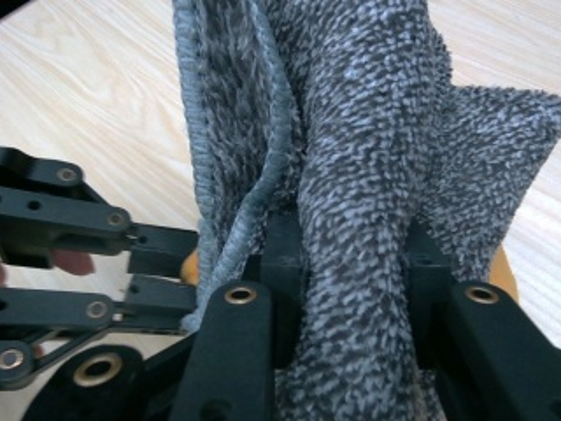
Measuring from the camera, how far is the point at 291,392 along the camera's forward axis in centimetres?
7.0

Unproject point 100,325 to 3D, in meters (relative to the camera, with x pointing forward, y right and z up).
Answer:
(0.120, -0.055, -0.035)

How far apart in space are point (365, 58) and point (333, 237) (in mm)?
38

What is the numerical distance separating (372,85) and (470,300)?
0.047 meters

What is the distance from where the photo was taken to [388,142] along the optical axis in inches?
3.03

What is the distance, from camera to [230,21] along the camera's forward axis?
0.086 m

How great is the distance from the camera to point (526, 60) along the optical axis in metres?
0.280

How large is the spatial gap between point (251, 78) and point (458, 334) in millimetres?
69

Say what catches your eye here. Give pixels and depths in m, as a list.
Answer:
- grey towel (365, 113): 0.078 m

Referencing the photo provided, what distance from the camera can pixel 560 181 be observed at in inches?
9.08

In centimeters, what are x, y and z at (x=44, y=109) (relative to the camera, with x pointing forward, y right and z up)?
(33.7, -20.0, 8.6)

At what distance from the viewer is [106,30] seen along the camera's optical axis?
377 millimetres

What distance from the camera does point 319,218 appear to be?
78mm

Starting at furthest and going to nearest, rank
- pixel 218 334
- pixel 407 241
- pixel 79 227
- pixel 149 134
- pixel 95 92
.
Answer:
1. pixel 95 92
2. pixel 149 134
3. pixel 79 227
4. pixel 407 241
5. pixel 218 334

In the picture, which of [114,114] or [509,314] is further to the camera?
[114,114]

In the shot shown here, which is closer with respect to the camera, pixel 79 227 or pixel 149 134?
pixel 79 227

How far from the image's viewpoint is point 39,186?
0.138m

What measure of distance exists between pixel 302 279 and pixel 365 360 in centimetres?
1.9
